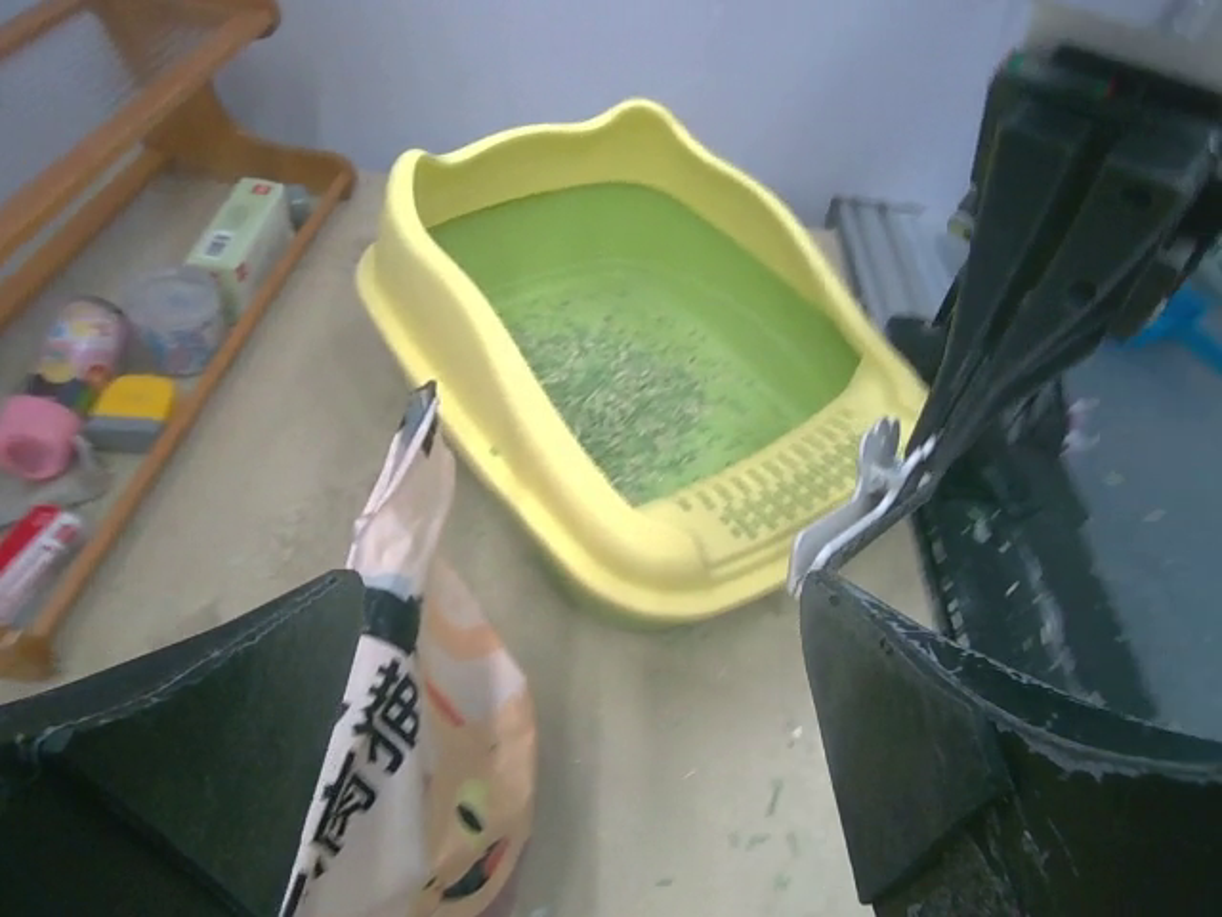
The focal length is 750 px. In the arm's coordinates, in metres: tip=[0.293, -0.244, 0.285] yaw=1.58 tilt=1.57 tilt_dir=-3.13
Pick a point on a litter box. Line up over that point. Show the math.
Litter box: pixel (659, 371)
Where the gripper would land: (549, 899)
Offset right in the picture ≈ 0.064 m
Offset up in the picture ≈ 0.359 m
Picture right, in the arm's axes = (cos(yaw), sin(yaw)) = (cos(1.58), sin(1.58)) = (-0.009, 1.000)
Picture up, in the arm's axes = (-sin(yaw), cos(yaw)) = (-1.000, -0.009)
Move = offset right × picture right + offset up × picture up = 0.064 × (-0.009, 1.000) + 0.359 × (-1.000, -0.009) = (-0.360, 0.061) m
Target = tip + move = (0.293, -0.244) + (-0.360, 0.061) = (-0.067, -0.183) m
Length of the move = √((-0.360)² + 0.061²) = 0.365 m
Lined up before moving (within 0.02 m)? 0.365 ≥ 0.02, so no
